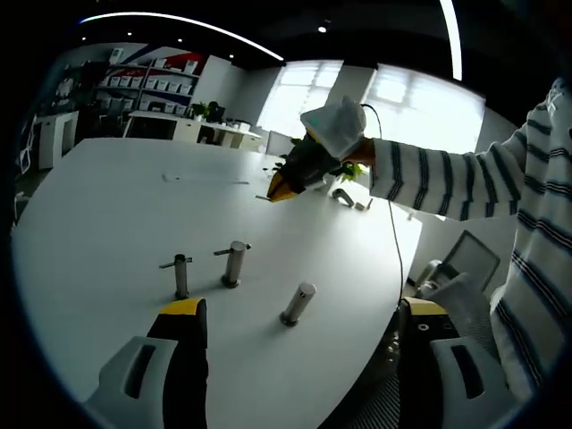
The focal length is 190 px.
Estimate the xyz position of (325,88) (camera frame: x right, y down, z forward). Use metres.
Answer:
(0.484, -2.322, 2.797)

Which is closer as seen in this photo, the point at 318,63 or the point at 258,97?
the point at 318,63

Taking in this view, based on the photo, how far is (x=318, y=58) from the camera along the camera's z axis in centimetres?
270.1

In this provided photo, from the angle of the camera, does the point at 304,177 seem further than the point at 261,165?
No

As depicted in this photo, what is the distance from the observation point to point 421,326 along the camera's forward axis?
0.225 feet

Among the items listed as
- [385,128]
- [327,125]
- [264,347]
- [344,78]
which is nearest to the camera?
[264,347]

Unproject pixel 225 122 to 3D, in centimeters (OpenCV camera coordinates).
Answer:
(-145.6, -188.6, 320.2)

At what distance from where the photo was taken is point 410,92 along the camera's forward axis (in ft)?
6.099

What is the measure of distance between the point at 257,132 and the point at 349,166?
12.137ft

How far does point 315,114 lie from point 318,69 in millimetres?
3839

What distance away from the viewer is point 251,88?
4094 millimetres

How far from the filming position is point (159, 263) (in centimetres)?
20.7

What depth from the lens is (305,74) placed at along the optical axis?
304.9 centimetres

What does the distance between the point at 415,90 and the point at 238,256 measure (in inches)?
116.53

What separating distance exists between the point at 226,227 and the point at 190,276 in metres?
0.151

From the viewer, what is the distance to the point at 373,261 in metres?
0.469

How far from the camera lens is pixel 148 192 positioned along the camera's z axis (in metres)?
0.332

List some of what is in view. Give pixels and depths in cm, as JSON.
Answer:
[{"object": "bare pin", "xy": [298, 303], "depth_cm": 20.0}]
